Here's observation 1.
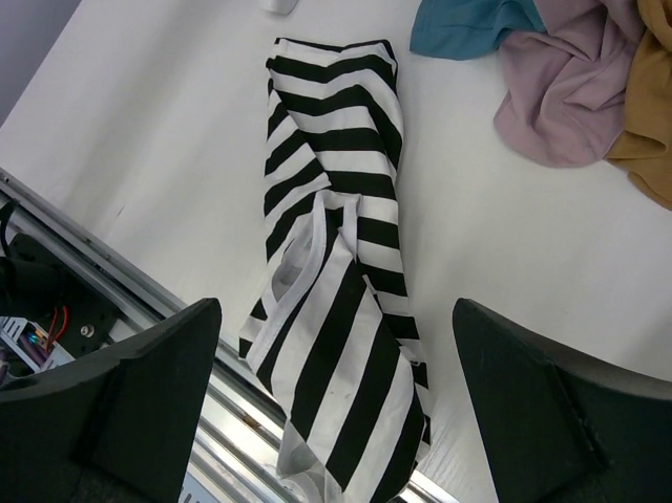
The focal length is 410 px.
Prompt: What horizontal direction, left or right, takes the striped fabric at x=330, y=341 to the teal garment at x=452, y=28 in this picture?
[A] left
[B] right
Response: B

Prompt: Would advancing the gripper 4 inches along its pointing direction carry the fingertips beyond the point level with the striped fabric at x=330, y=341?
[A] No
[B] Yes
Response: B

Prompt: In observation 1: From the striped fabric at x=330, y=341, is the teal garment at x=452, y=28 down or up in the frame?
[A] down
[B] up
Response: B

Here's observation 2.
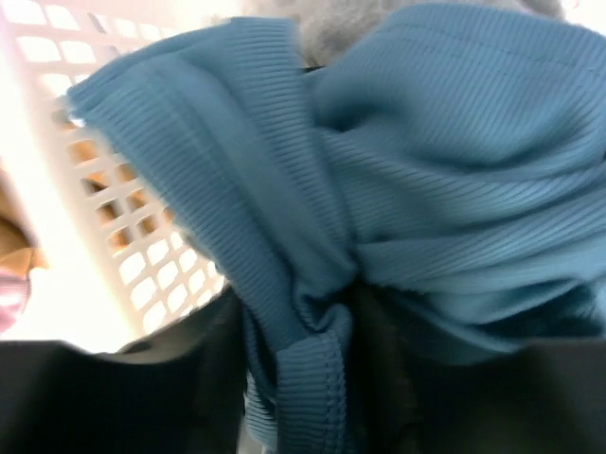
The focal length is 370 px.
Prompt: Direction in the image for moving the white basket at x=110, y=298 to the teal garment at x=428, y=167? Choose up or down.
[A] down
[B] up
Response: B

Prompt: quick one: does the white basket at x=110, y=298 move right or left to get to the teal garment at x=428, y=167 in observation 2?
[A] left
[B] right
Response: B

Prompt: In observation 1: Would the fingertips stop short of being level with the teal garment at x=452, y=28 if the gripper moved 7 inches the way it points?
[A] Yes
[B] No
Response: A

